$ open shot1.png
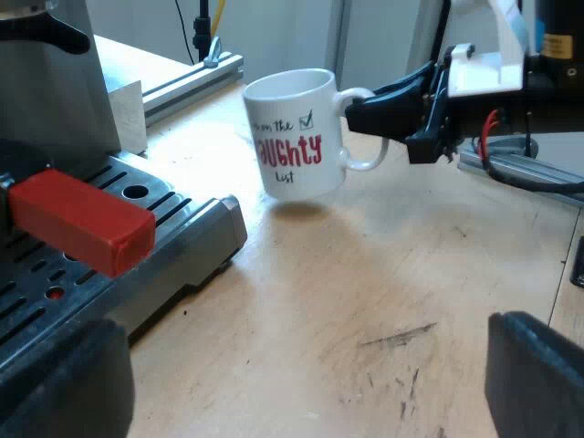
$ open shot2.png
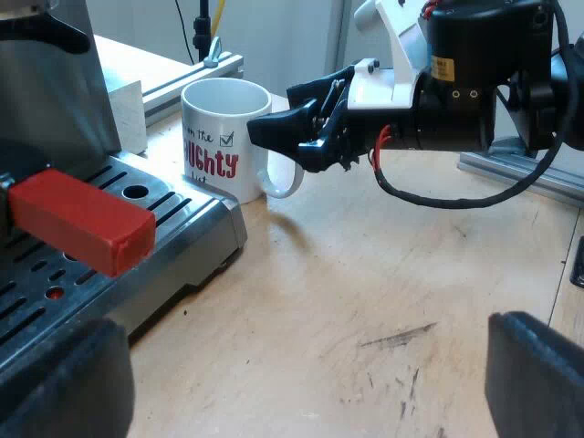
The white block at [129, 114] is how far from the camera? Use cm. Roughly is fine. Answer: 54 centimetres
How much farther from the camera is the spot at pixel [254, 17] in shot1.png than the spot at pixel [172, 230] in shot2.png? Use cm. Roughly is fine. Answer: 103 centimetres
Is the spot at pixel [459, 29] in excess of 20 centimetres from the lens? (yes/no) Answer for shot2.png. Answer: yes
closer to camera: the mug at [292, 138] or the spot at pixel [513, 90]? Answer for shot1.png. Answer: the spot at pixel [513, 90]
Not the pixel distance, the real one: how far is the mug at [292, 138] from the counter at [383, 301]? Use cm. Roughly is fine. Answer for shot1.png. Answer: 15 centimetres
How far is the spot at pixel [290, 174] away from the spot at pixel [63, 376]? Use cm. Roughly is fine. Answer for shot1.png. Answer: 40 centimetres
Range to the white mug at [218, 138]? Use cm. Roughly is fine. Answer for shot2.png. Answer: 48 centimetres
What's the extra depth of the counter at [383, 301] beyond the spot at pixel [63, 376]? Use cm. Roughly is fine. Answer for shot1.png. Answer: 35 centimetres
